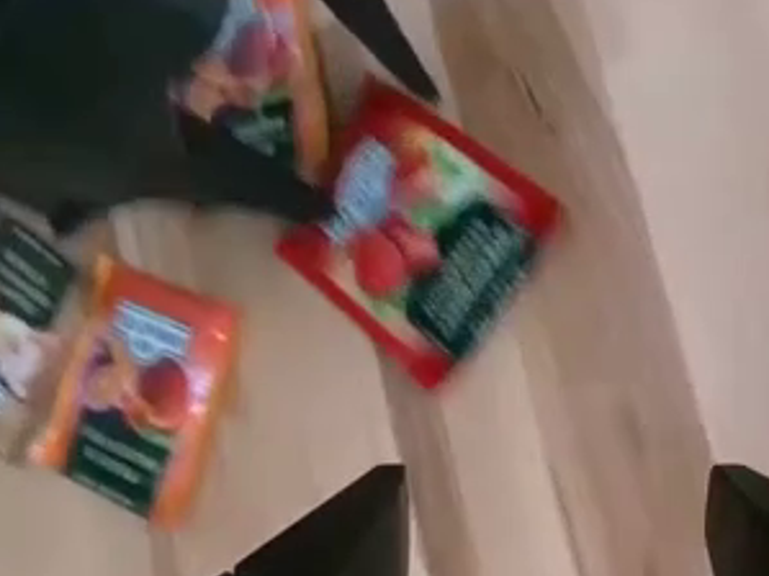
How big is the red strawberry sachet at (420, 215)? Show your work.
Real size ≈ 6.3 cm
Opposite edges: (350, 315), (472, 143)
Size in the image = √((472 − 350)² + (315 − 143)²) = 211 px
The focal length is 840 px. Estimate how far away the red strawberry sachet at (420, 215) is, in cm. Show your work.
Distance from the camera = focal length × real size ÷ size in the image = 840 × 6.3 ÷ 211 = 25.1 cm
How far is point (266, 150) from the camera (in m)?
0.264
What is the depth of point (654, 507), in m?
0.222
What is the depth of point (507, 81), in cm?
24.1
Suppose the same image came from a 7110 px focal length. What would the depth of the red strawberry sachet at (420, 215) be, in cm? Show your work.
Distance from the camera = focal length × real size ÷ size in the image = 7110 × 6.3 ÷ 211 = 212.3 cm
